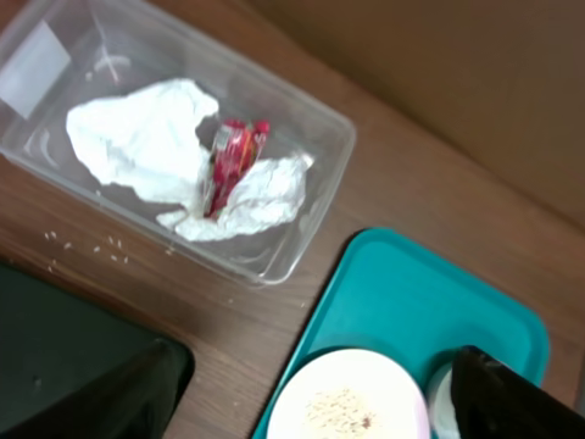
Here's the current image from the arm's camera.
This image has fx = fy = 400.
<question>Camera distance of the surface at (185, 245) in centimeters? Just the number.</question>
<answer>42.2</answer>
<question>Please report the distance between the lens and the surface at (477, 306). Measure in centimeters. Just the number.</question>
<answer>50.2</answer>
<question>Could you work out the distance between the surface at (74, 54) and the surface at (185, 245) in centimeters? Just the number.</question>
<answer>24.0</answer>
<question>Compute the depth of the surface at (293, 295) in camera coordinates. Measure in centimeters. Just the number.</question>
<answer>46.4</answer>
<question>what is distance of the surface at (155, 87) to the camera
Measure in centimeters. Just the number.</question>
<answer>43.7</answer>
